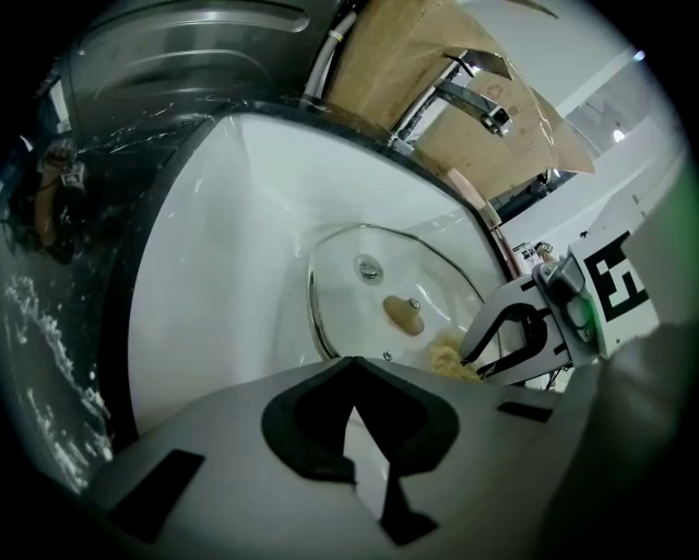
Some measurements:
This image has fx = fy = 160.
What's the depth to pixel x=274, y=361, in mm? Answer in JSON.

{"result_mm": 112}

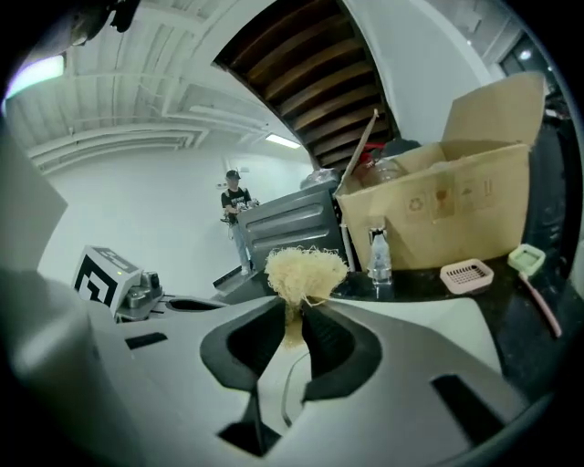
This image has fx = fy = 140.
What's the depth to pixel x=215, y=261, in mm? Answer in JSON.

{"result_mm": 1975}

